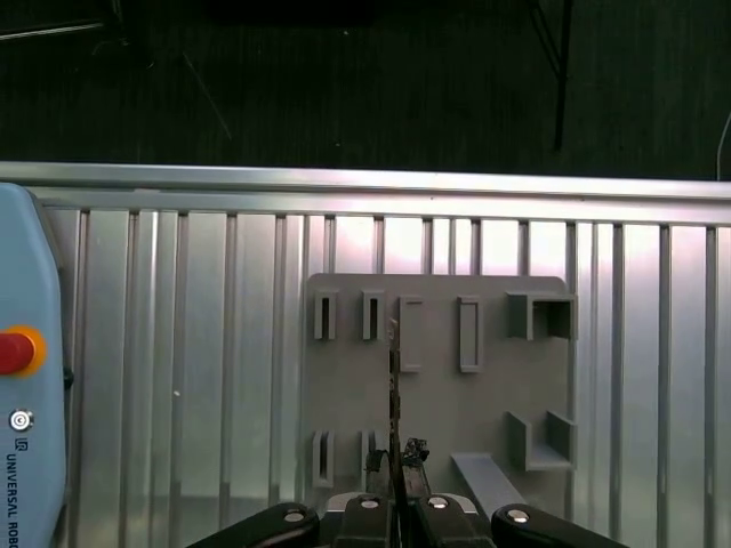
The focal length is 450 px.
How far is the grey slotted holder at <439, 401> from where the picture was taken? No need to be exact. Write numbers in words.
Thirty-six centimetres
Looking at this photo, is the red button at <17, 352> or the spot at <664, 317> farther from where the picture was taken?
The spot at <664, 317>
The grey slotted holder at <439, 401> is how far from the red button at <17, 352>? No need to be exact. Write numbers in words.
Thirty centimetres
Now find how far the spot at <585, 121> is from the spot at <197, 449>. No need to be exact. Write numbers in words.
One hundred twenty-two centimetres
